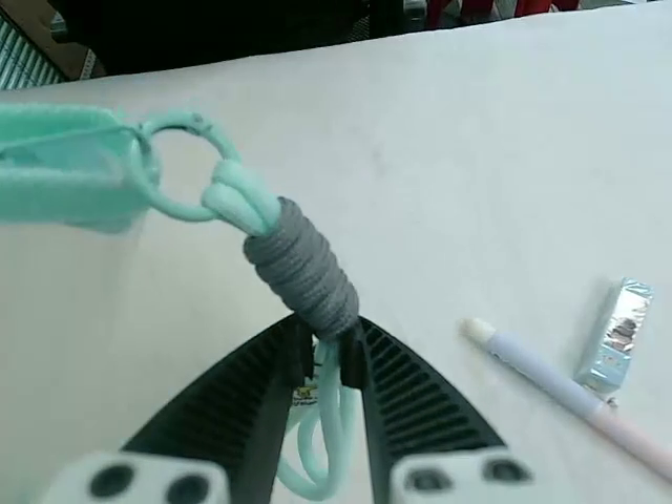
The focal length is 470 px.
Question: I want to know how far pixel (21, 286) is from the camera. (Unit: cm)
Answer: about 31 cm

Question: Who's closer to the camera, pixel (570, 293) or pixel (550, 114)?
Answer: pixel (570, 293)

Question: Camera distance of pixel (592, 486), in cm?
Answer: about 23 cm

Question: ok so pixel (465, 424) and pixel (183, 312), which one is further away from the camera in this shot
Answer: pixel (183, 312)

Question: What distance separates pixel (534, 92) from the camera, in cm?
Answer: about 34 cm

